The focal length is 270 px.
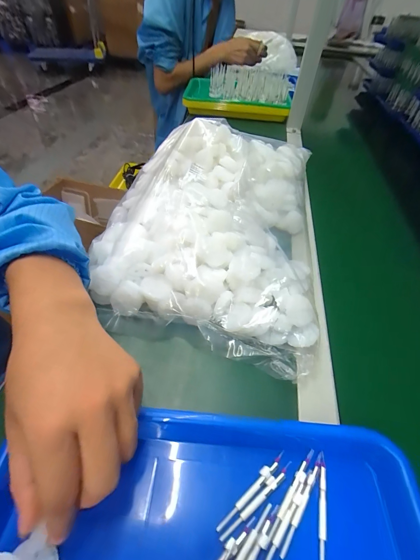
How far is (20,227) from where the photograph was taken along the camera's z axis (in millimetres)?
263

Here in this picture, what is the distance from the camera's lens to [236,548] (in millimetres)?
202

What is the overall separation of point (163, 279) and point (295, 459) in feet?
0.751

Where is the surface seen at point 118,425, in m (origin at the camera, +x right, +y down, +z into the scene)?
(-0.062, 0.098, 0.184)

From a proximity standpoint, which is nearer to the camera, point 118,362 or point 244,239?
point 118,362

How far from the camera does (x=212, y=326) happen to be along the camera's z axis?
0.318 metres

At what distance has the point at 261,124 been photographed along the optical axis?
0.801m

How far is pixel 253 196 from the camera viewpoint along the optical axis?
1.426ft

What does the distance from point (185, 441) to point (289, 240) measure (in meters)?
0.338

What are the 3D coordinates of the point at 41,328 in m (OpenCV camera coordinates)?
(-0.124, 0.036, 0.201)

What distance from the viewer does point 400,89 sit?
3.339 feet

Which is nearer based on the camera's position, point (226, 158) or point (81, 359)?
point (81, 359)

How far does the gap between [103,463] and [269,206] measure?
1.345 ft

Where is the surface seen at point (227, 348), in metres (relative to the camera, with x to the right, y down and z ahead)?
(0.020, 0.077, 0.310)

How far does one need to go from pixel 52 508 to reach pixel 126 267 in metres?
0.230

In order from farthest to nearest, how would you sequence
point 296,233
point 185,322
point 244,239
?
point 296,233 > point 244,239 > point 185,322

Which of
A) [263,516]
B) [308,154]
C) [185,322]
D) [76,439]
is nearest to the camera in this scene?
[76,439]

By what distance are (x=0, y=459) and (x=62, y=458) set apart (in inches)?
3.52

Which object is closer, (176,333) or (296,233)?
(176,333)

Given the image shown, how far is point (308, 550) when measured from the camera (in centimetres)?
23.8

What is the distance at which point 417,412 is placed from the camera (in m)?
0.660

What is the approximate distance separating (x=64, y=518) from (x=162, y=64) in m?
1.034

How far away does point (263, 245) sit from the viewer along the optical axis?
39.8cm
